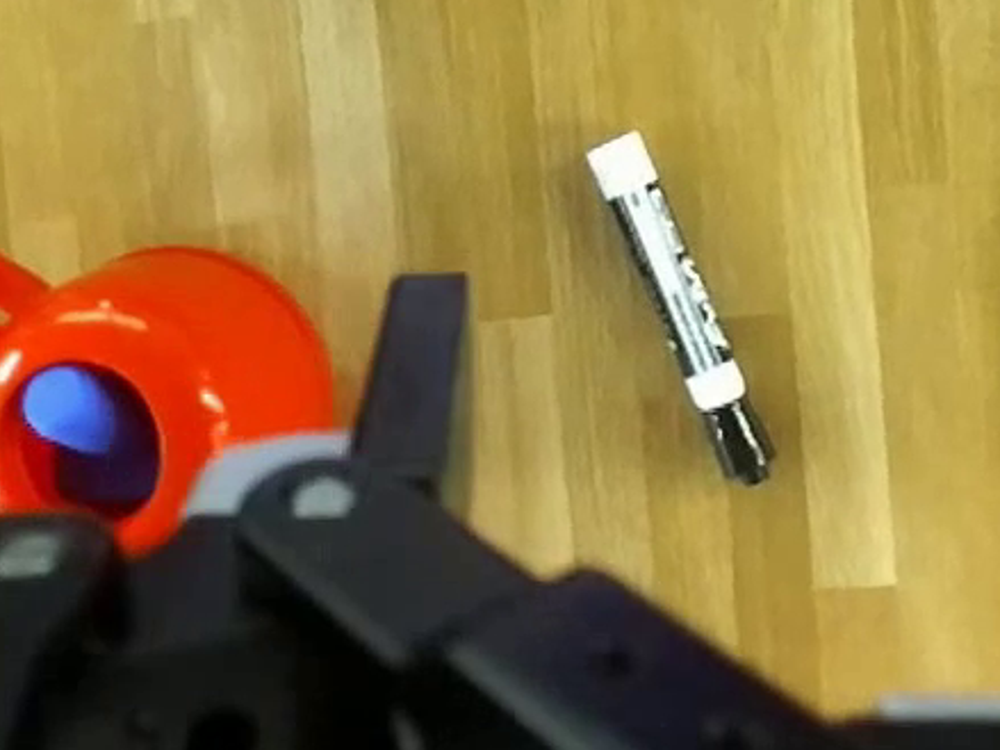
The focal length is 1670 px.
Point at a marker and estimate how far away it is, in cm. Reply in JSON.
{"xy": [618, 162], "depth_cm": 54.1}
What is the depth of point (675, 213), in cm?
55.9
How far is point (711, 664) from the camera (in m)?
0.091
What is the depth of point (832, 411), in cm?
55.4
